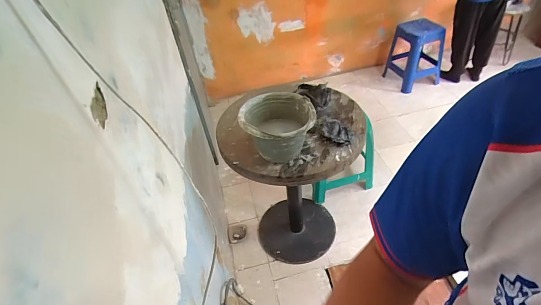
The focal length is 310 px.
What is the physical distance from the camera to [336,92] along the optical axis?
1368mm

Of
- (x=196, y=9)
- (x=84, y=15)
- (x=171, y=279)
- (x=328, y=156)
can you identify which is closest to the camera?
(x=84, y=15)

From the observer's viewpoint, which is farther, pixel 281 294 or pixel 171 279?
pixel 281 294

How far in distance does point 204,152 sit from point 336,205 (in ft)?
2.79

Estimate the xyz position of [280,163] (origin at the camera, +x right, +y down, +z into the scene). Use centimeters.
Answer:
(3.8, 3.9, 108.6)

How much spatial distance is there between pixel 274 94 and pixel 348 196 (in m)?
1.00

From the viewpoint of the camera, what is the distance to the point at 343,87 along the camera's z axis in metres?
2.85

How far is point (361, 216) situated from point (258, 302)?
0.72 meters

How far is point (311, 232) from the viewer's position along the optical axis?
5.651ft

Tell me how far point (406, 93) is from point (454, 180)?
8.915ft

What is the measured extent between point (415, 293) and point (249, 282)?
1.28m

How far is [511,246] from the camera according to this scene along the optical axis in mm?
200

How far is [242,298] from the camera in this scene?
1.48 metres

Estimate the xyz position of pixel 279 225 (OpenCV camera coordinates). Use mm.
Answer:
(60, 444, 1874)

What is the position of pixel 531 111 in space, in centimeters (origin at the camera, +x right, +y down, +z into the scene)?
(16.6, -2.6, 19.1)

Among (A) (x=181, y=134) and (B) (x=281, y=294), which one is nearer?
(A) (x=181, y=134)

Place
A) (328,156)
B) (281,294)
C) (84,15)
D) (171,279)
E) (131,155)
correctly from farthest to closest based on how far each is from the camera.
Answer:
(281,294) → (328,156) → (171,279) → (131,155) → (84,15)

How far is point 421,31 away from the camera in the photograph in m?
2.47

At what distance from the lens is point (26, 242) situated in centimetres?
26.2

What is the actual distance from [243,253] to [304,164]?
0.86 m

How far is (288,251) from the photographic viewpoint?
1648 mm

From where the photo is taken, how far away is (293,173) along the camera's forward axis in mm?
1043

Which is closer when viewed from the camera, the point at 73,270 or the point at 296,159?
the point at 73,270
